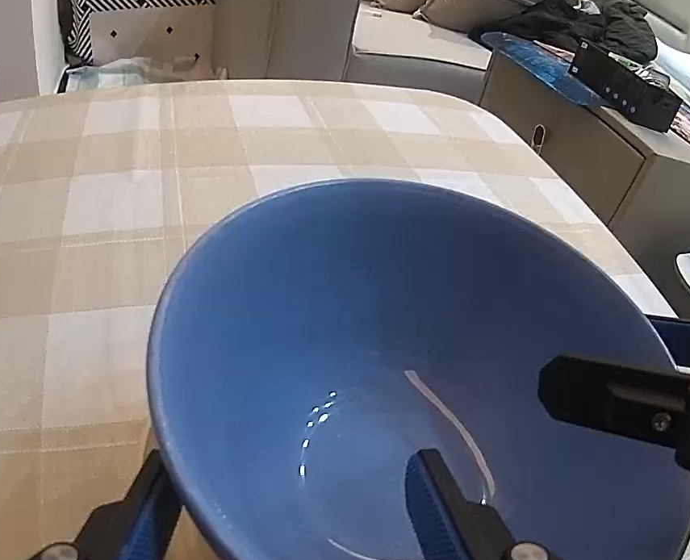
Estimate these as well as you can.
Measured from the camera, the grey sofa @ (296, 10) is 89 cm away.
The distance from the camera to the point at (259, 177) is 39 cm.
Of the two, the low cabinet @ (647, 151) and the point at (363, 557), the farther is the low cabinet @ (647, 151).
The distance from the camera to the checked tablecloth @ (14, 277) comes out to 26 cm.
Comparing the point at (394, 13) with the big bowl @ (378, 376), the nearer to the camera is the big bowl @ (378, 376).
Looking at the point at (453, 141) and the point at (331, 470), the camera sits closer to the point at (331, 470).
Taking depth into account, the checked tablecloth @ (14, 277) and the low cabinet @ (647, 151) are 77 cm apart.
